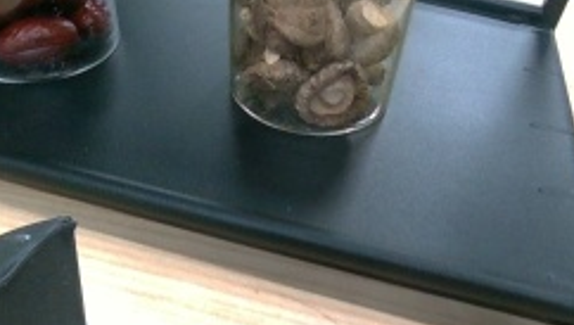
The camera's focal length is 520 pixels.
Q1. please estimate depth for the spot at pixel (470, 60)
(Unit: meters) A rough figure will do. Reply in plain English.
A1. Measured from the camera, the spot at pixel (470, 60) is 0.24 m away.

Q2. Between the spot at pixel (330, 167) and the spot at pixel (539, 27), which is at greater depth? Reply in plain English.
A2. Comparing the spot at pixel (539, 27) and the spot at pixel (330, 167), the more distant object is the spot at pixel (539, 27).

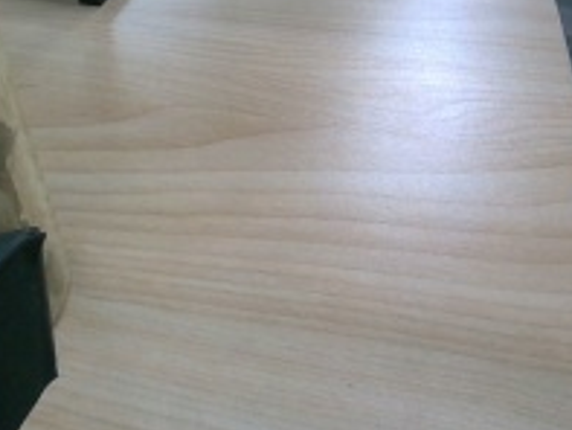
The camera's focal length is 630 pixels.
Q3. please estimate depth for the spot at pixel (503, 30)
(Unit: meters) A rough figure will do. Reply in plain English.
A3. Measured from the camera, the spot at pixel (503, 30) is 0.27 m away.

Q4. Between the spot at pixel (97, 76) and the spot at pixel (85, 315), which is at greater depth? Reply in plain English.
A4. Comparing the spot at pixel (85, 315) and the spot at pixel (97, 76), the more distant object is the spot at pixel (97, 76).

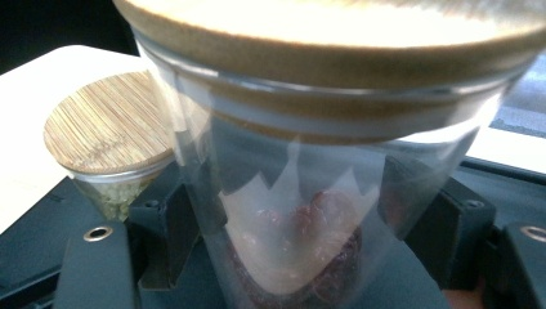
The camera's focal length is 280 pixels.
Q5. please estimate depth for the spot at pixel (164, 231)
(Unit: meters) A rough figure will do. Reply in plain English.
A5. Measured from the camera, the spot at pixel (164, 231) is 0.07 m away.

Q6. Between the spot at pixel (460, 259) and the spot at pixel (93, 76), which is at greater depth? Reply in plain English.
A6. Comparing the spot at pixel (93, 76) and the spot at pixel (460, 259), the more distant object is the spot at pixel (93, 76).

